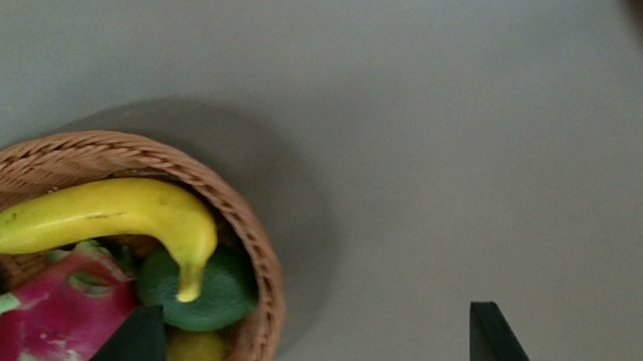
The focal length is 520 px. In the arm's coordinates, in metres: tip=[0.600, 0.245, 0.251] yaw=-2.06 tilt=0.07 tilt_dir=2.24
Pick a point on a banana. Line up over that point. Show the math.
Banana: at (117, 205)
Where the gripper would land: (344, 140)
Offset right in the picture ≈ -0.158 m
Offset up in the picture ≈ -0.033 m
Picture right, in the arm's axes = (cos(yaw), sin(yaw)) = (cos(-2.06), sin(-2.06)) = (-0.470, -0.883)
Picture up, in the arm's axes = (-sin(yaw), cos(yaw)) = (0.883, -0.470)
Move = offset right × picture right + offset up × picture up = -0.158 × (-0.470, -0.883) + (-0.033) × (0.883, -0.470) = (0.045, 0.155) m
Target = tip + move = (0.600, 0.245) + (0.045, 0.155) = (0.645, 0.400) m
Length of the move = √(0.045² + 0.155²) = 0.161 m
Lined up to begin with (within 0.02 m)? 0.161 ≥ 0.02, so no
